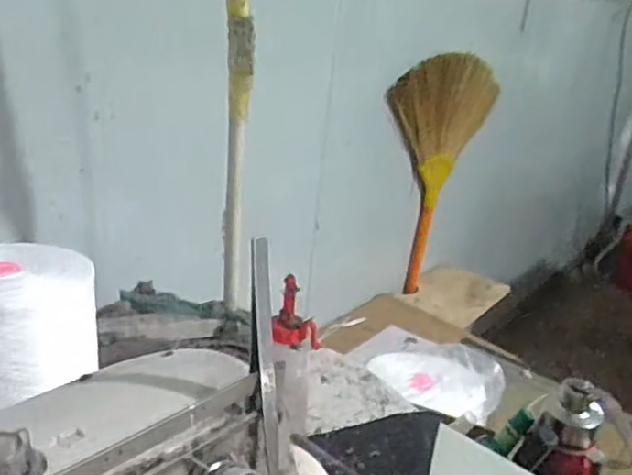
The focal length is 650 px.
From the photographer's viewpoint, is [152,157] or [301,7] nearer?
[152,157]

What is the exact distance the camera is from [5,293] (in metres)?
0.44

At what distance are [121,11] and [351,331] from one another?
71.0cm

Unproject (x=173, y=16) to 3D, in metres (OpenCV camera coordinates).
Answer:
(-0.166, -0.257, 0.755)

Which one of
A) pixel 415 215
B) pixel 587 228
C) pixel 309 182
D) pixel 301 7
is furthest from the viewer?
pixel 587 228

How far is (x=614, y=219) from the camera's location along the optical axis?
2.40 metres

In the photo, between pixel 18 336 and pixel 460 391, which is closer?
pixel 18 336

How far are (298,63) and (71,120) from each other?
16.97 inches

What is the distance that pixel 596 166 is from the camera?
207.9 centimetres

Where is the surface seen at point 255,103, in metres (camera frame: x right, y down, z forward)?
(-0.102, -0.224, 1.081)

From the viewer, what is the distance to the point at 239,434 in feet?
1.00

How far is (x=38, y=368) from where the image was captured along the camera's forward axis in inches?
17.91

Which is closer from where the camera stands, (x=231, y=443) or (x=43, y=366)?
(x=231, y=443)

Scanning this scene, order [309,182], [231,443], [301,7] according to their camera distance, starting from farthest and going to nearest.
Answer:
1. [309,182]
2. [301,7]
3. [231,443]

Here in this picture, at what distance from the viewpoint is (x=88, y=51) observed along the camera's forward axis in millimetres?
710

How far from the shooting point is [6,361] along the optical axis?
1.449 ft

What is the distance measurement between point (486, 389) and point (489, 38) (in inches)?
37.88

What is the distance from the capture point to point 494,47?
1.50 metres

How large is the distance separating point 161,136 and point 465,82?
692 millimetres

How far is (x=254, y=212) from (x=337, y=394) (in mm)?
551

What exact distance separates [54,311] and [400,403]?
0.35 m

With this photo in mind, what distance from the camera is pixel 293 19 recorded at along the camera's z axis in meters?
1.02

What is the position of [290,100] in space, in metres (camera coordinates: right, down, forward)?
(-0.042, -0.226, 1.068)
